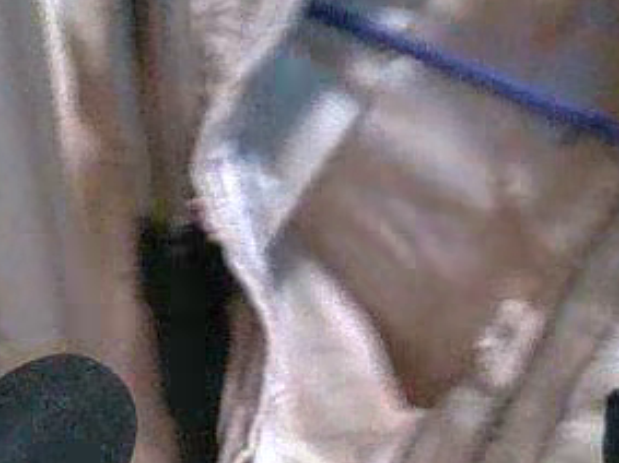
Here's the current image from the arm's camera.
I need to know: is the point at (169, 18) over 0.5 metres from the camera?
no

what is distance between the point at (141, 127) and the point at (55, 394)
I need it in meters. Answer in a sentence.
As the crow flies, the point at (141, 127) to the point at (55, 394) is 0.187 metres.

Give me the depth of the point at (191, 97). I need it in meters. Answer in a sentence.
The point at (191, 97) has a depth from the camera of 0.255 metres.

